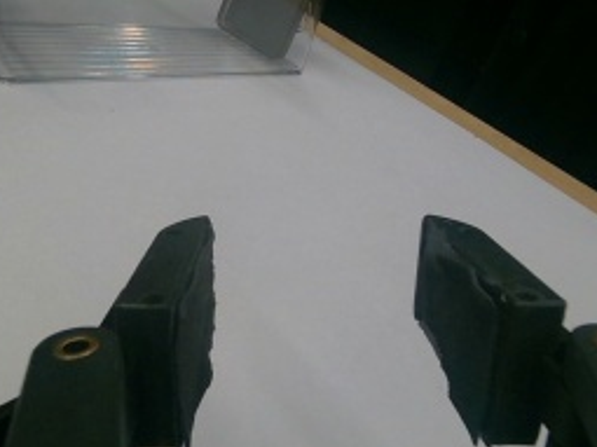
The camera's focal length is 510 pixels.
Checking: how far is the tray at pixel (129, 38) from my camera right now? 0.347 metres.
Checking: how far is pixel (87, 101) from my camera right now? 0.321 metres.
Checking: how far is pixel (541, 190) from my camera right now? 0.404 metres.
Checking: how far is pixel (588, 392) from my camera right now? 0.064 metres.
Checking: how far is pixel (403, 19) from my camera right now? 1.591 metres.
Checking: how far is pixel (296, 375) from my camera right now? 0.206 metres.
